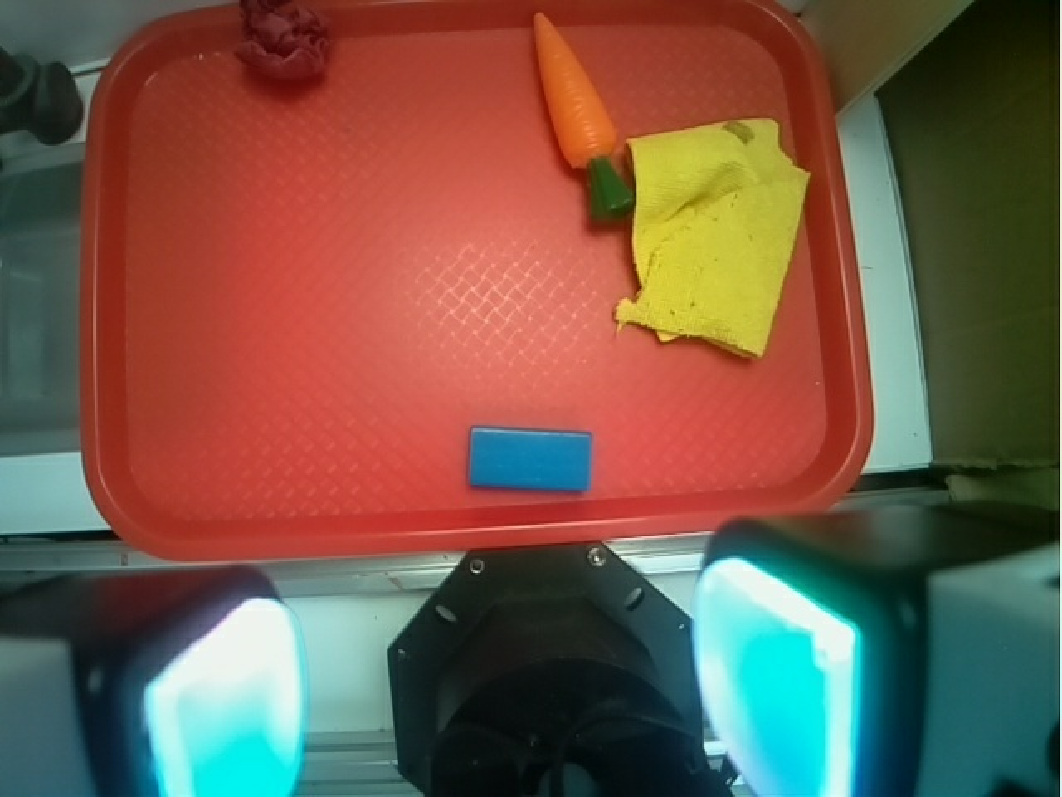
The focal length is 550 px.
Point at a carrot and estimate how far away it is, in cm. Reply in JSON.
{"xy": [576, 100], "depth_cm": 27.7}
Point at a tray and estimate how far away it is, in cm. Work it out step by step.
Pixel: (100, 332)
Endpoints: (80, 290), (854, 255)
Size in the image = √((854 − 80)² + (290 − 255)²) = 775 px
Real size ≈ 41.3 cm
Depth = focal length × real size / size in the image = 550 × 41.3 / 775 = 29.3 cm
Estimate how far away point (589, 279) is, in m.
0.291
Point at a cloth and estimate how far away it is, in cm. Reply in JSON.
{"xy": [714, 241], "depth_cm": 27.9}
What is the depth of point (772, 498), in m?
0.280
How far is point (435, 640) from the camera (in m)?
0.269
